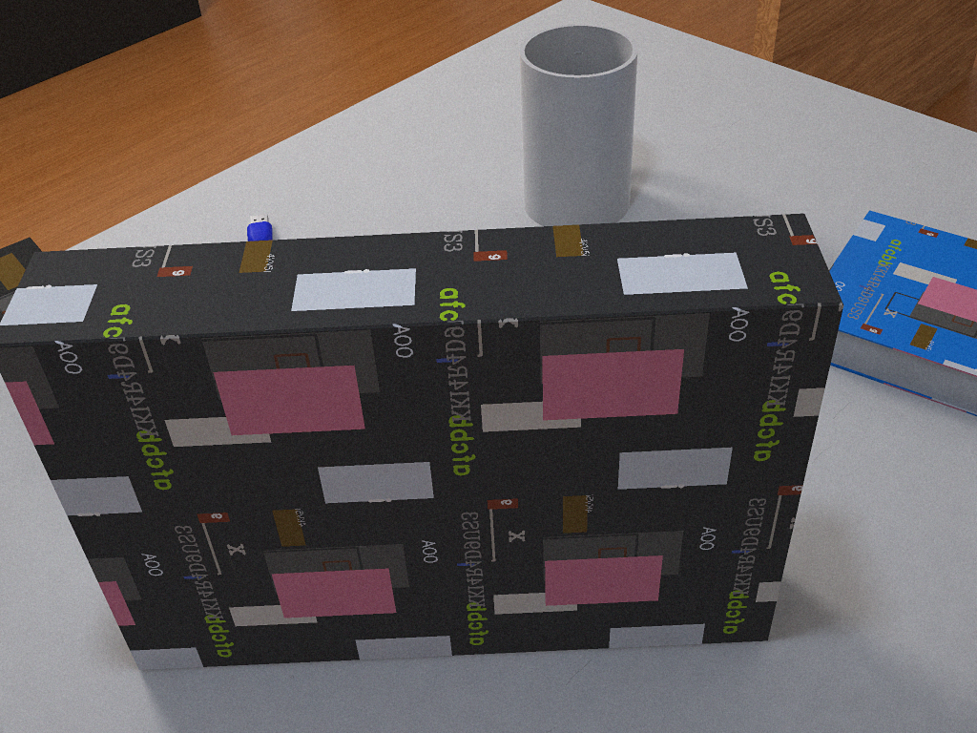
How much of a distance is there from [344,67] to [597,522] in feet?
6.64

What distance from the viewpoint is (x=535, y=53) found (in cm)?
70.2

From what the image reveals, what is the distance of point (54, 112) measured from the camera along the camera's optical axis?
2.21 m

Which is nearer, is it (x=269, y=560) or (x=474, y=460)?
(x=474, y=460)

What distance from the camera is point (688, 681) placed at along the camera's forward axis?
47.4 cm

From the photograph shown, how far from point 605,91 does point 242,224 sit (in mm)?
266

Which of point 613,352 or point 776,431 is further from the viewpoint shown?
point 776,431

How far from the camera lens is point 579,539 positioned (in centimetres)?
43.5

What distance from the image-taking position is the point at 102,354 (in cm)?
36.3

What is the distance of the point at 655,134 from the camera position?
32.12 inches

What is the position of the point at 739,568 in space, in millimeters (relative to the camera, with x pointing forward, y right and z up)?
(450, 104, -84)

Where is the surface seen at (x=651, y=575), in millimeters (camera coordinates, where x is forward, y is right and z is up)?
(452, 68, -87)

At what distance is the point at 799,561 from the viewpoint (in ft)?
1.70

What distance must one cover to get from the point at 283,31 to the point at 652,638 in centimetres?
220.5

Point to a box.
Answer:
(430, 434)

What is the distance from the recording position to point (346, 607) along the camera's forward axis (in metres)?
0.46

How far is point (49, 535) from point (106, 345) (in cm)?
23.3
